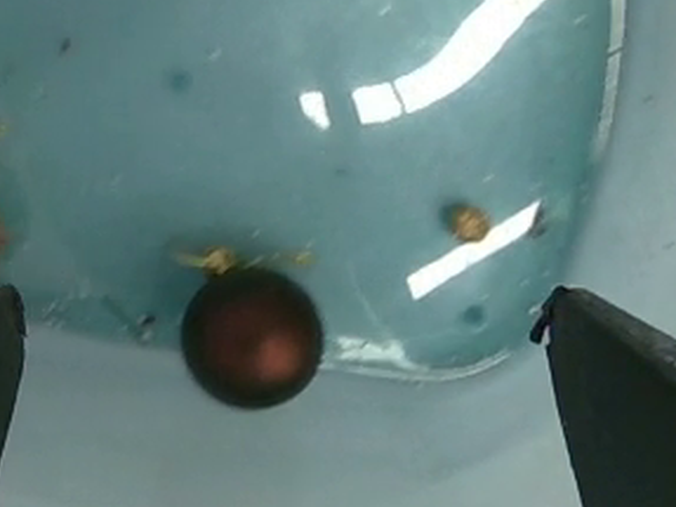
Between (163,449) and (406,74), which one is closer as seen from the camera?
(406,74)

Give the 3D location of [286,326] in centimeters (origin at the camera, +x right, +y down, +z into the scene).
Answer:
(-1.7, 2.3, 29.4)

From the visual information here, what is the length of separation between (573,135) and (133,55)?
155 millimetres

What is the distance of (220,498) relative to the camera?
350 millimetres

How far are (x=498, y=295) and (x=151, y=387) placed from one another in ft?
0.43

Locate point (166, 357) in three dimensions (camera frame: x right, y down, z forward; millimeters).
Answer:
(-62, 37, 333)

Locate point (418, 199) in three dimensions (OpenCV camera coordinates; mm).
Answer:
(28, -19, 327)

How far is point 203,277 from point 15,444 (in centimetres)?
9.5

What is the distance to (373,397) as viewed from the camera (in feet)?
1.13

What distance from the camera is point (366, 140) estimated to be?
1.051 feet

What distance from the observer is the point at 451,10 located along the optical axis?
31.2 cm

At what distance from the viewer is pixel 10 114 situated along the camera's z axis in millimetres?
307

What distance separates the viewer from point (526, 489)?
361mm

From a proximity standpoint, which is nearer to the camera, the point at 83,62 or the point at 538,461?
the point at 83,62

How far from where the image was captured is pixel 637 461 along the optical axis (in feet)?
0.38

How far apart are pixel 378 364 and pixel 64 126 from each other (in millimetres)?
140

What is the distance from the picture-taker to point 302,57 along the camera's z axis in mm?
311

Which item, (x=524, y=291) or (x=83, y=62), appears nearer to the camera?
(x=83, y=62)

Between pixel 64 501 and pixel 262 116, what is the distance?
162mm

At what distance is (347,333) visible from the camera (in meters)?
0.34

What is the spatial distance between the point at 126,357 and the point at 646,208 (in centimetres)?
19.5
